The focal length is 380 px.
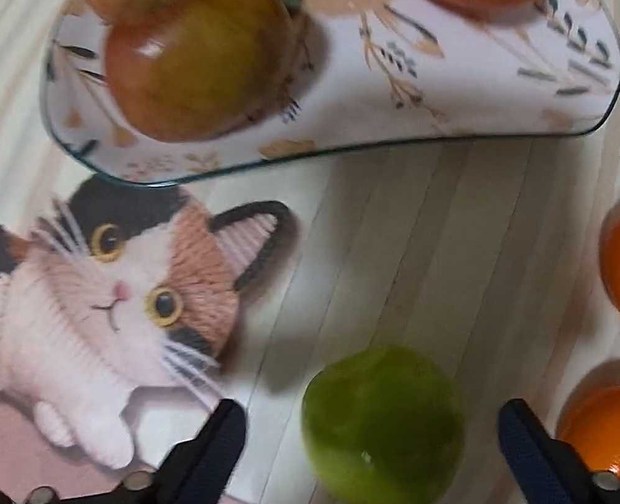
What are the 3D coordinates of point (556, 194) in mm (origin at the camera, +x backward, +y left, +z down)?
(-150, -114, -30)

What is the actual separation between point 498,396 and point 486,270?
0.057m

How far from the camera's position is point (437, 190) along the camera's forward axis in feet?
0.492

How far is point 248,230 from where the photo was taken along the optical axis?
149 mm

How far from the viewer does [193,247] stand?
14.8 cm

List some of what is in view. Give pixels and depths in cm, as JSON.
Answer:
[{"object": "floral plate", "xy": [491, 83], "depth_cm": 14.5}, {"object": "green apple", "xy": [380, 431], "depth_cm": 9.8}]

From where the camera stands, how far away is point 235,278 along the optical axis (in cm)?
14.7

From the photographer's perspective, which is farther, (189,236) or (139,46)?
(189,236)

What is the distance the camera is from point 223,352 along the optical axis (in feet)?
0.478

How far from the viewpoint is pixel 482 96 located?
0.144 meters

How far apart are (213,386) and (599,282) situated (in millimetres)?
187

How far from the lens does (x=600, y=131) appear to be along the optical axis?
15.3 cm

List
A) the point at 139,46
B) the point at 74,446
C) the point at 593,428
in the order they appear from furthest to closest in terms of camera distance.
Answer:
the point at 74,446 > the point at 593,428 > the point at 139,46

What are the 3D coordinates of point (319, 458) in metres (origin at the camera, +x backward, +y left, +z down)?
(-0.106, -0.001, 0.064)

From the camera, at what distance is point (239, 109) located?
116 millimetres

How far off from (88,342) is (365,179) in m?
0.139

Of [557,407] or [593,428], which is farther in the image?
[557,407]

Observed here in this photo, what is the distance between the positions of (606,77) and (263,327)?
0.200 metres
